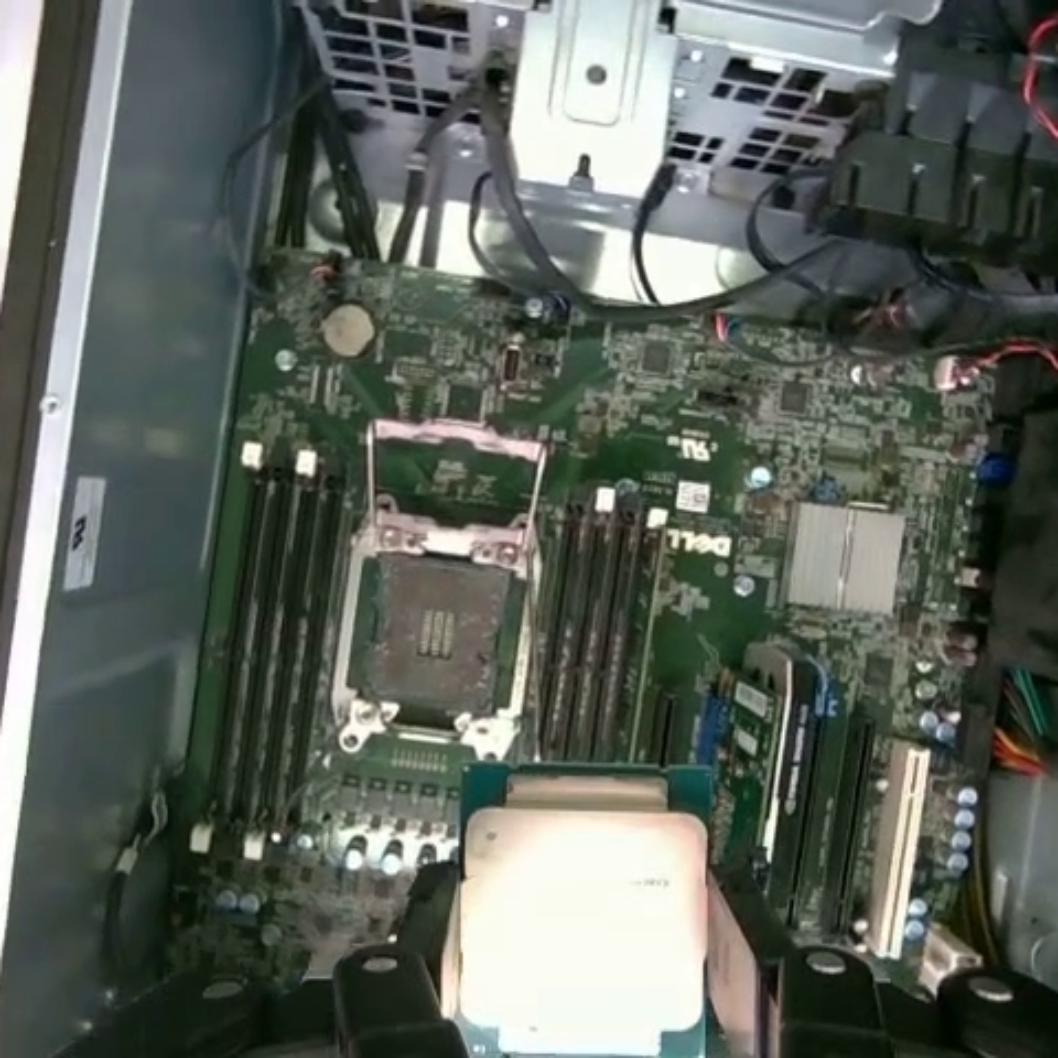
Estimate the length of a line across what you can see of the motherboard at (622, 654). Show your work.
True size: about 31.0 cm
Endpoints: (209, 605), (962, 696)
Apparent size = sqrt((962 - 209)^2 + (696 - 605)^2) = 758 px
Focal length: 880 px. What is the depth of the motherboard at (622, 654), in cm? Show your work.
Distance from the camera = focal length * true size / apparent size = 880 * 31.0 / 758 = 36.0 cm
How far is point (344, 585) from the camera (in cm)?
34.6
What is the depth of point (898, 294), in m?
0.346
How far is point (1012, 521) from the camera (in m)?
0.331
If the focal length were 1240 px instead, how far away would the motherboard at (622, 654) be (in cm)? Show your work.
Distance from the camera = focal length * true size / apparent size = 1240 * 31.0 / 758 = 50.7 cm
